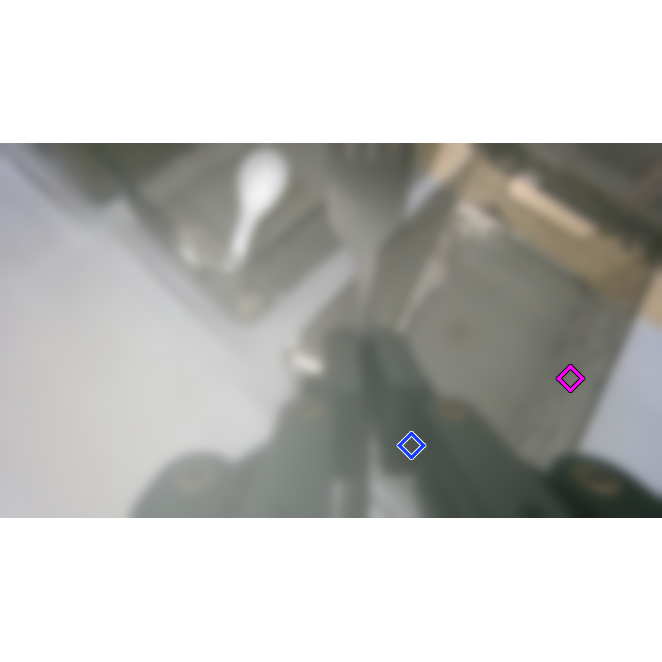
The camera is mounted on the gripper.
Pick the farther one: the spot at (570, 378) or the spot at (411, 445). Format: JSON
{"answer": "spot at (570, 378)"}
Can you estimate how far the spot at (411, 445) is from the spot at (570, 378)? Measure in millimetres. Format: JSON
{"answer_mm": 215}
